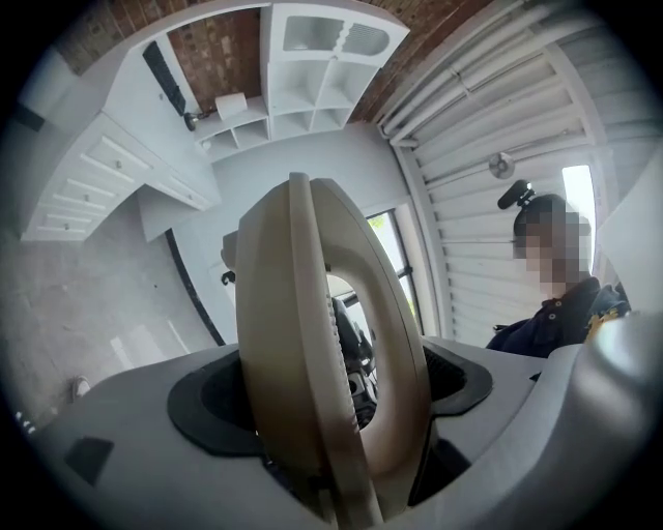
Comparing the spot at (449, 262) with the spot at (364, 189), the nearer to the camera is the spot at (364, 189).
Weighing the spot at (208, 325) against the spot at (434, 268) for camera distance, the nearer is the spot at (208, 325).
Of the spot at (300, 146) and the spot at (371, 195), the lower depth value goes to the spot at (300, 146).
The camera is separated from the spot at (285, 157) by 4.4 feet.
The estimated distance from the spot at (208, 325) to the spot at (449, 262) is 9.9 feet.
